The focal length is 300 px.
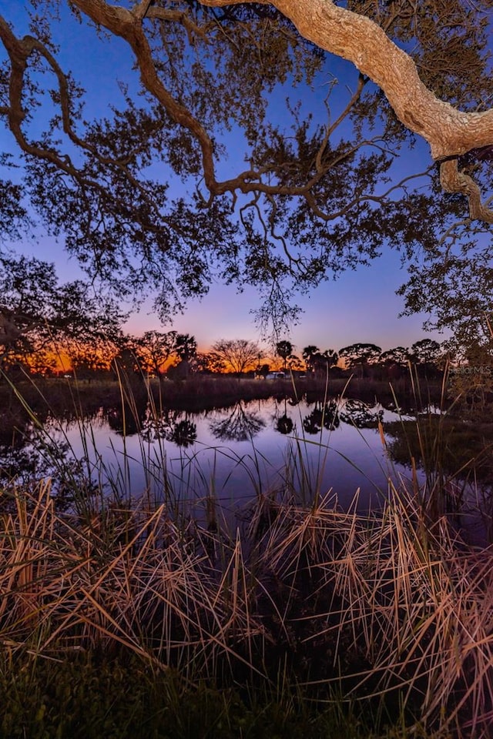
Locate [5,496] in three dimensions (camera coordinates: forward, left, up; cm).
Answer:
(334, 267, -141)

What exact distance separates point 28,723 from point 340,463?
18.6 ft

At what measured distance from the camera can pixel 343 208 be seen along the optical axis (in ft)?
22.9

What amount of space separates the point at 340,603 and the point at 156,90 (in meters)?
7.46

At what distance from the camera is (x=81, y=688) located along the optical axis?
4.63 feet

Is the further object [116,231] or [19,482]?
[116,231]

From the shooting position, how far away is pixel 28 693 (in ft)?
4.53

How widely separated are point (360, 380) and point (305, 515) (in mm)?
16831

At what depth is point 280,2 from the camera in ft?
11.7

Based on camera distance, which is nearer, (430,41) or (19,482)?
(19,482)

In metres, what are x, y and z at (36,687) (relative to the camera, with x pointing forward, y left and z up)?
(1.40, 0.97, -1.47)

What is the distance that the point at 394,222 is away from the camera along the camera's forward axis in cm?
725

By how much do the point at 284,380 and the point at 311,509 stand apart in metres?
19.2

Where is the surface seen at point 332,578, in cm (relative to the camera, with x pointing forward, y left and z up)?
(239, -68, -165)

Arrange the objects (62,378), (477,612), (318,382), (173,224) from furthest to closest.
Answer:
1. (318,382)
2. (173,224)
3. (62,378)
4. (477,612)

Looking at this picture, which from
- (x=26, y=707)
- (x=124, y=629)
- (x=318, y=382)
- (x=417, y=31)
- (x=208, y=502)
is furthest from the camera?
(x=318, y=382)

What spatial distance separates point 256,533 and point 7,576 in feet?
7.13

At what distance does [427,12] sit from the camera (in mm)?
4922

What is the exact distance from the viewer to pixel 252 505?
155 inches

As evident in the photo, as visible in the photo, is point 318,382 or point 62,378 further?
point 318,382

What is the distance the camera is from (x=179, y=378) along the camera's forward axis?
54.7ft

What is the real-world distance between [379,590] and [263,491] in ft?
6.72

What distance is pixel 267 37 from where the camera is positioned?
18.5 ft
